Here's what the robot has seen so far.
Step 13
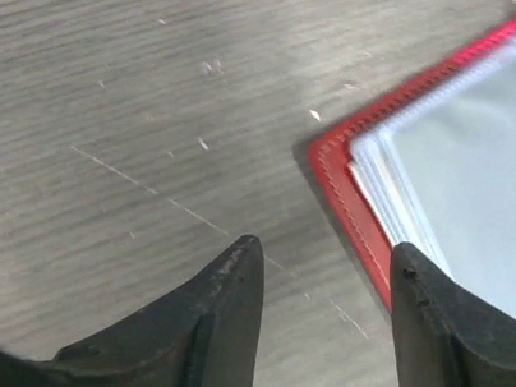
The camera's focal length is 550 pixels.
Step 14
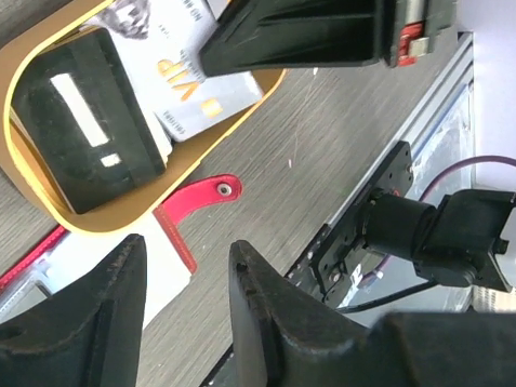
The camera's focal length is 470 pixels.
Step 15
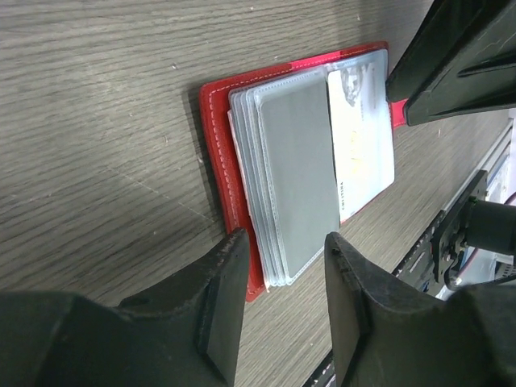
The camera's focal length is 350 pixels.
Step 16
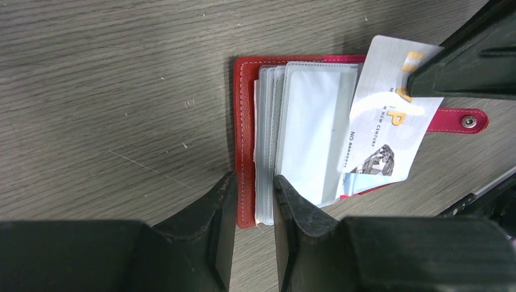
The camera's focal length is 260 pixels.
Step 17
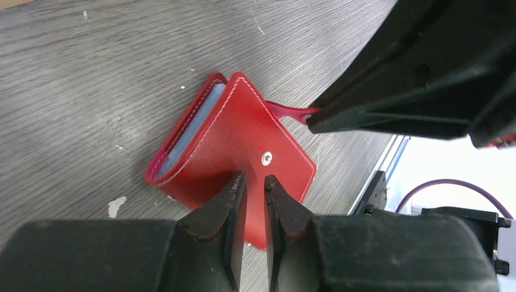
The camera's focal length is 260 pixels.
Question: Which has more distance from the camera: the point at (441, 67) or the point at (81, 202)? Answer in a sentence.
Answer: Checking the point at (81, 202) against the point at (441, 67), the farther from the camera turns out to be the point at (81, 202).

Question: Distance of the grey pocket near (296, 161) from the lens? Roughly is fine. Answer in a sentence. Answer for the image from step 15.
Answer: Relative to the camera, the grey pocket near (296, 161) sits at a depth of 0.16 meters.

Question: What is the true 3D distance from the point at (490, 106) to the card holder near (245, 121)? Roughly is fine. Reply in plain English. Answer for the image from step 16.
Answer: Straight-line distance, the point at (490, 106) to the card holder near (245, 121): 0.28 meters.

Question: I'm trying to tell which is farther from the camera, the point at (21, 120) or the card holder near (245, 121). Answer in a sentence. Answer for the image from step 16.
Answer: As for the point at (21, 120) and the card holder near (245, 121), the farther away is the card holder near (245, 121).

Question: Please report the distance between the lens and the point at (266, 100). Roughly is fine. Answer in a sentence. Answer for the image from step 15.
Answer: The distance between the lens and the point at (266, 100) is 0.14 meters.

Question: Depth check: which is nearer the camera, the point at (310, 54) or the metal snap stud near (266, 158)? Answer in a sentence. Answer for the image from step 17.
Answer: Between the point at (310, 54) and the metal snap stud near (266, 158), the one closer to the camera is the metal snap stud near (266, 158).

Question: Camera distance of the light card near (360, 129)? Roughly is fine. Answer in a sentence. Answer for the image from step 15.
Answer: The distance from the camera to the light card near (360, 129) is 0.21 meters.

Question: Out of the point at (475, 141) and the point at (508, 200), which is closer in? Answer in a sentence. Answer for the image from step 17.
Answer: Depth-wise, of the point at (475, 141) and the point at (508, 200), the nearer is the point at (475, 141).

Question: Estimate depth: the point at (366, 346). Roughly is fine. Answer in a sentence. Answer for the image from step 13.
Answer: The estimated depth of the point at (366, 346) from the camera is 0.19 meters.

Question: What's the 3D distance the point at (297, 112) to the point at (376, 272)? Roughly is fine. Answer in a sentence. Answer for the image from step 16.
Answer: Measured point to point, the point at (297, 112) and the point at (376, 272) are 0.12 meters apart.

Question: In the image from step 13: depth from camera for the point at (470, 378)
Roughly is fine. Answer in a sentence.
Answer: The point at (470, 378) sits 0.06 meters from the camera.

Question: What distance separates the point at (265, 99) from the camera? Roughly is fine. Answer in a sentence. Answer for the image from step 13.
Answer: The depth at the point at (265, 99) is 0.16 meters.

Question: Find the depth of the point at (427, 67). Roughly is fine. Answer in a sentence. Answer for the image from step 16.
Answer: The point at (427, 67) has a depth from the camera of 0.14 meters.

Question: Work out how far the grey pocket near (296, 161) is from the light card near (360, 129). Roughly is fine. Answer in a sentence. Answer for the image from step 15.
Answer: The distance separating the grey pocket near (296, 161) and the light card near (360, 129) is roughly 0.07 meters.

